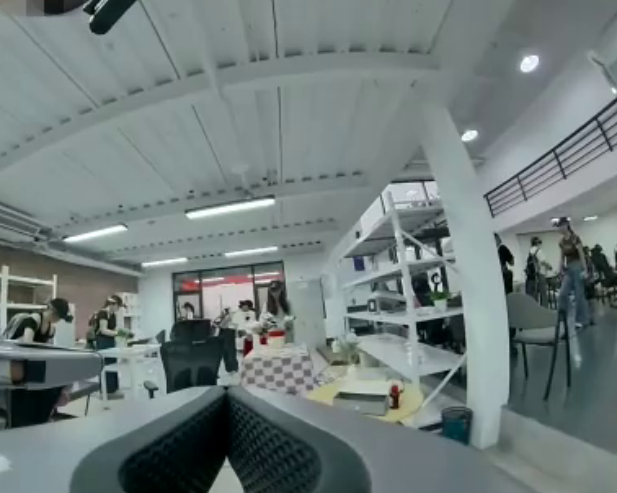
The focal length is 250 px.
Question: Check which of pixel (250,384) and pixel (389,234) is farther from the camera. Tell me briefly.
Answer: Pixel (389,234) is further.

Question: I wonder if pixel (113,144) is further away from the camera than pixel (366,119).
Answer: nope

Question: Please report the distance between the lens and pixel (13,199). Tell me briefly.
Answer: It's about 173 cm away.

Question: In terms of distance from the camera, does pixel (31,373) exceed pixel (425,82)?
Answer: nope

